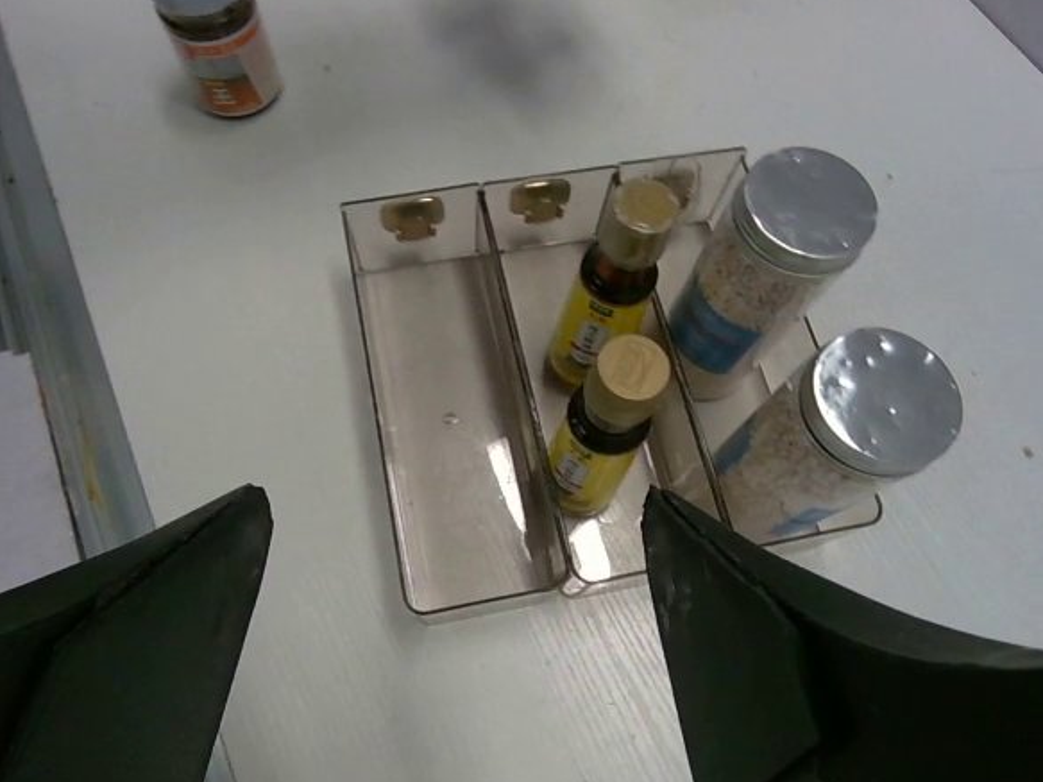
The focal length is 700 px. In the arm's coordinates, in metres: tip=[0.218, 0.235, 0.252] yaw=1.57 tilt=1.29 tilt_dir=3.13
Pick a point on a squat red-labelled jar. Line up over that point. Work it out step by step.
Squat red-labelled jar: at (211, 24)
Where the gripper would land: (457, 637)
Gap right in the picture ≈ -0.157 m
Gap up in the picture ≈ 0.348 m
Picture right, in the arm's axes = (cos(yaw), sin(yaw)) = (cos(1.57), sin(1.57)) = (0.001, 1.000)
Picture up, in the arm's axes = (-sin(yaw), cos(yaw)) = (-1.000, 0.001)
Move = gap right × picture right + gap up × picture up = -0.157 × (0.001, 1.000) + 0.348 × (-1.000, 0.001) = (-0.348, -0.157) m
Target = tip + move = (0.218, 0.235) + (-0.348, -0.157) = (-0.130, 0.078) m
Distance to move = √((-0.348)² + (-0.157)²) = 0.382 m
Already lined up (within 0.02 m)? 0.382 ≥ 0.02, so no
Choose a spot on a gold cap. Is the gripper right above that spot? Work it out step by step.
Gold cap: at (625, 382)
Where the gripper would land: (457, 637)
Gap right in the picture ≈ 0.060 m
Gap up in the picture ≈ 0.073 m
Picture right, in the arm's axes = (cos(yaw), sin(yaw)) = (cos(1.57), sin(1.57)) = (0.001, 1.000)
Picture up, in the arm's axes = (-sin(yaw), cos(yaw)) = (-1.000, 0.001)
Move = gap right × picture right + gap up × picture up = 0.060 × (0.001, 1.000) + 0.073 × (-1.000, 0.001) = (-0.073, 0.060) m
Target = tip + move = (0.218, 0.235) + (-0.073, 0.060) = (0.145, 0.295) m
Distance to move = √((-0.073)² + 0.060²) = 0.094 m
Lined up (within 0.02 m)? 0.094 ≥ 0.02, so no
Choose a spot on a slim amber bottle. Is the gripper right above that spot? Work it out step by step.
Slim amber bottle: at (610, 296)
Where the gripper would land: (457, 637)
Gap right in the picture ≈ 0.068 m
Gap up in the picture ≈ 0.139 m
Picture right, in the arm's axes = (cos(yaw), sin(yaw)) = (cos(1.57), sin(1.57)) = (0.001, 1.000)
Picture up, in the arm's axes = (-sin(yaw), cos(yaw)) = (-1.000, 0.001)
Move = gap right × picture right + gap up × picture up = 0.068 × (0.001, 1.000) + 0.139 × (-1.000, 0.001) = (-0.139, 0.068) m
Target = tip + move = (0.218, 0.235) + (-0.139, 0.068) = (0.079, 0.303) m
Distance to move = √((-0.139)² + 0.068²) = 0.155 m
Lined up (within 0.02 m)? 0.155 ≥ 0.02, so no
